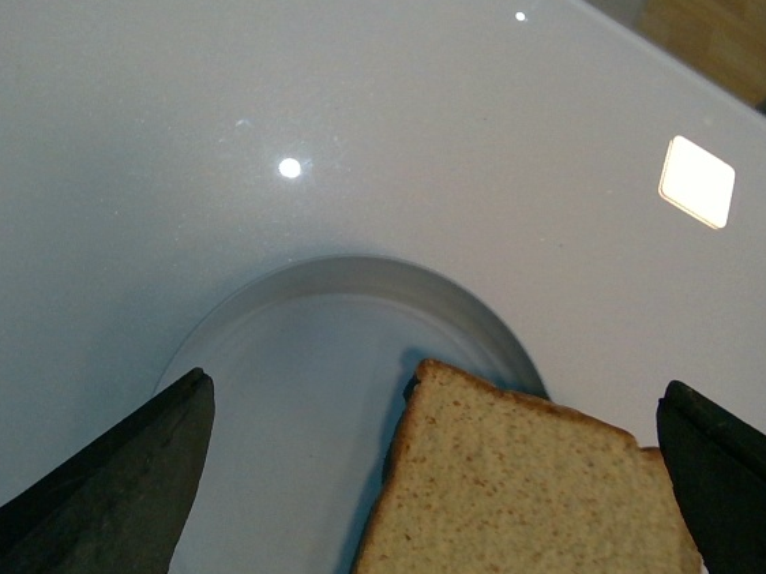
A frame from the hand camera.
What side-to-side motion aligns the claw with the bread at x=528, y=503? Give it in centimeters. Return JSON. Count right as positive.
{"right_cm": 5.6}

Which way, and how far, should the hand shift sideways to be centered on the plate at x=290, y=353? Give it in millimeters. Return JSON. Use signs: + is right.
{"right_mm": -56}

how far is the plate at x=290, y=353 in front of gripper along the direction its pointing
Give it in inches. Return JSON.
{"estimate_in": 5.5}

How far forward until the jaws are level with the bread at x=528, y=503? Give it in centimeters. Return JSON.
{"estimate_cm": 8.5}

